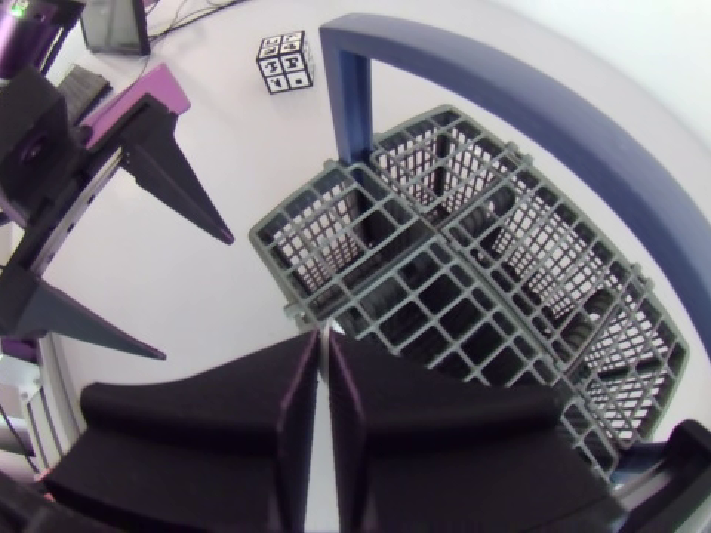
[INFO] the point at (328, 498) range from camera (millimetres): 212
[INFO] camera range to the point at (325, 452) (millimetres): 228
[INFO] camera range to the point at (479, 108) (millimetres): 344
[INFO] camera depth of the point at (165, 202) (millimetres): 180
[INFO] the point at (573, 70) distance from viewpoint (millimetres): 365
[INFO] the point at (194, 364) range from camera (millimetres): 267
